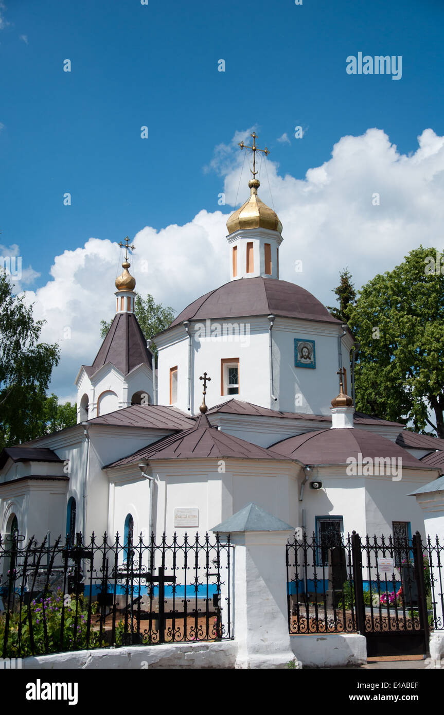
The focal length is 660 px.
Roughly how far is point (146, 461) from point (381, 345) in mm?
14344

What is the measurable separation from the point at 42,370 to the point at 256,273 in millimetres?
8965

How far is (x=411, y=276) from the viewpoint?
26344 mm

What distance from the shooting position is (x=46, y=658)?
23.0 feet

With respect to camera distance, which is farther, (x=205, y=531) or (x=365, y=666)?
(x=205, y=531)

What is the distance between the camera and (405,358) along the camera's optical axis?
25234mm

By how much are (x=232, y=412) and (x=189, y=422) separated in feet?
5.72

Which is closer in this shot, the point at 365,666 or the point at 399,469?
the point at 365,666

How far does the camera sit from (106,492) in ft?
55.5

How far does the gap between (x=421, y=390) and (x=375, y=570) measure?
38.0 ft

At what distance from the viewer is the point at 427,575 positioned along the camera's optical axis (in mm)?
9461

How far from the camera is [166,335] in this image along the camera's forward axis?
20344mm

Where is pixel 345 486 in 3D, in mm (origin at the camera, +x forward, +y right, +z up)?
(15562, 2910, -3037)

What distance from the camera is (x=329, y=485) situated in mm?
15773

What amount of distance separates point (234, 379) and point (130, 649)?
11.9 m

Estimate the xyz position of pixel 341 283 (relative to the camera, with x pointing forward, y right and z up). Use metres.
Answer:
(33.78, 6.11, 3.76)

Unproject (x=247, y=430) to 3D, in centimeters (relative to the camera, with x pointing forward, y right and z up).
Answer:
(1733, 66, -190)

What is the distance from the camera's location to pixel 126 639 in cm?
793

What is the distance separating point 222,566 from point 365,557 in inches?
274

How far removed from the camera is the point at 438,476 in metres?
17.2

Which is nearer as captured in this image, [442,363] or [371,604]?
[371,604]

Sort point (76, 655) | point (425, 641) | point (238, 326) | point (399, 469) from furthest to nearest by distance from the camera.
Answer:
point (238, 326), point (399, 469), point (425, 641), point (76, 655)

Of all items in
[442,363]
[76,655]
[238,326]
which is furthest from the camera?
[442,363]
